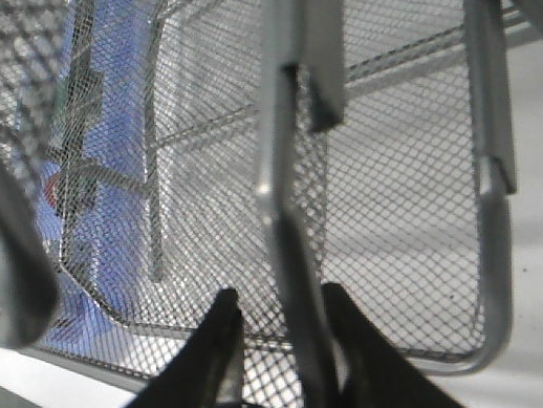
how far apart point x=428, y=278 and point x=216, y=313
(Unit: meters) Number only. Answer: 0.13
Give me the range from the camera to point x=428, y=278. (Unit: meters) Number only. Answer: 0.21
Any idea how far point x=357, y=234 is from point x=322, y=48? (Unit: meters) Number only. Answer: 0.16
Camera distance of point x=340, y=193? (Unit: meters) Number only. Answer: 0.24
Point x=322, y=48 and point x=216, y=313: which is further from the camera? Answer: point x=216, y=313
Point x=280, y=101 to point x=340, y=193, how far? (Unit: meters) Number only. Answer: 0.17
